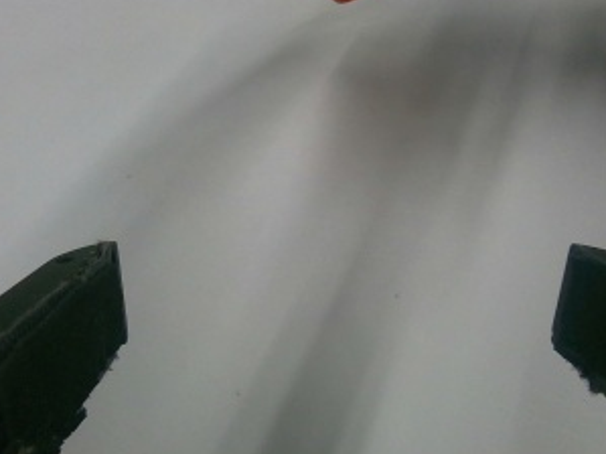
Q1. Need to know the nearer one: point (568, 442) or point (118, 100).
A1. That's point (568, 442).

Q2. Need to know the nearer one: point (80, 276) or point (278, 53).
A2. That's point (80, 276).

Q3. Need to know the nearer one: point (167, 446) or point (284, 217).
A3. That's point (167, 446).

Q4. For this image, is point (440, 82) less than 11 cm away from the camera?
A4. no

